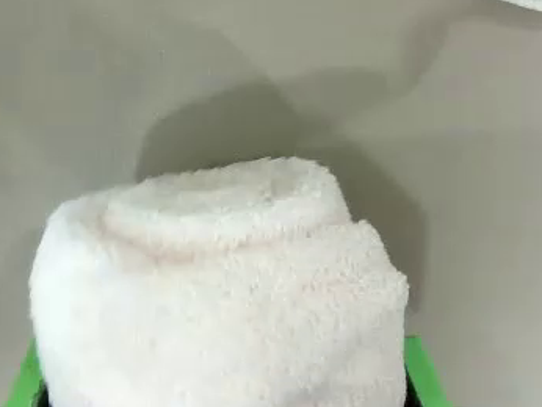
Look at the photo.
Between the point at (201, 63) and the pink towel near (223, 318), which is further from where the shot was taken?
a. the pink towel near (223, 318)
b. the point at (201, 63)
b.

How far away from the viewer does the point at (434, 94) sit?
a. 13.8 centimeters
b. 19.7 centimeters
a.

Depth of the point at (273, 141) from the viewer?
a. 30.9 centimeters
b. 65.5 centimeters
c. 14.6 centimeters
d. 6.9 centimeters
c.

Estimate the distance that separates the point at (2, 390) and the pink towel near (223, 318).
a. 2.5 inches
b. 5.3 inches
b.

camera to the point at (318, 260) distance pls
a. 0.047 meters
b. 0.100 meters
b.

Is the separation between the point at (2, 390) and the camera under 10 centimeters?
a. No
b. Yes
a.

